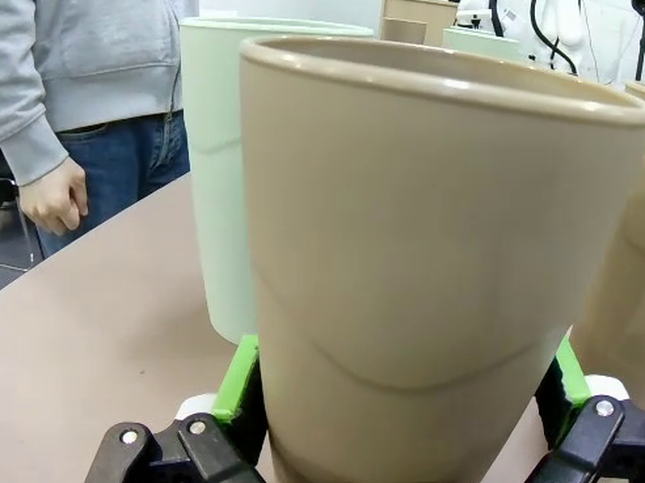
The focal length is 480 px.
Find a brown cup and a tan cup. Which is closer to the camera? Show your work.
Brown cup: at (412, 28), depth ~ 86.1 cm
Tan cup: at (435, 191), depth ~ 5.8 cm
Depths: 5.8 < 86.1
Closer: tan cup
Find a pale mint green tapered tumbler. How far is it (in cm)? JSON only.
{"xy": [211, 41], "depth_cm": 17.6}
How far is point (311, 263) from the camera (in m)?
0.069
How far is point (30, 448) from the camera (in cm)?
14.8
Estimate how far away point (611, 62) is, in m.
3.043
